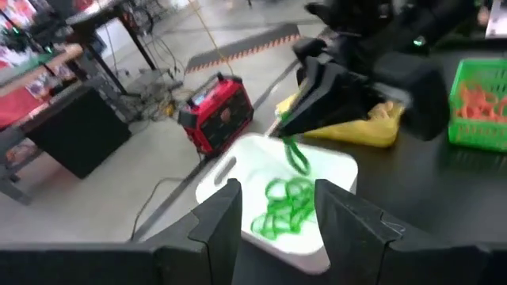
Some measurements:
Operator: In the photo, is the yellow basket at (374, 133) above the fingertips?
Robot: Yep.
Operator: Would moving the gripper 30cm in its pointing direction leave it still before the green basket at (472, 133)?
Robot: Nope.
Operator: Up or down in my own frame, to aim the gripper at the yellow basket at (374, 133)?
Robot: Down.
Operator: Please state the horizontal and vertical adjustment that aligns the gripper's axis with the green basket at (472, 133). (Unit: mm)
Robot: Right by 288mm and down by 49mm.
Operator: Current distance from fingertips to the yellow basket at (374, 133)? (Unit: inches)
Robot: About 13.8in.
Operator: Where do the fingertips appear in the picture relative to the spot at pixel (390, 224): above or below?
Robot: Above.
